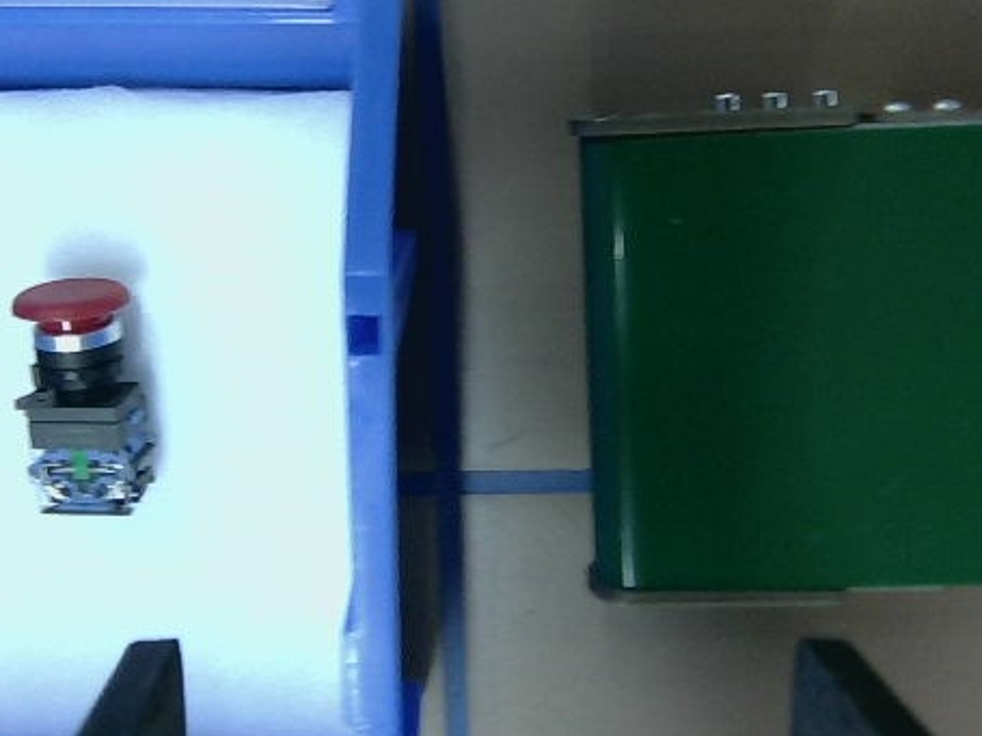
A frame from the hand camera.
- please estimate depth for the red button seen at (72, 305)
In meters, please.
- That's 0.326 meters.
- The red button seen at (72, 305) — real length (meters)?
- Approximately 0.036 meters.
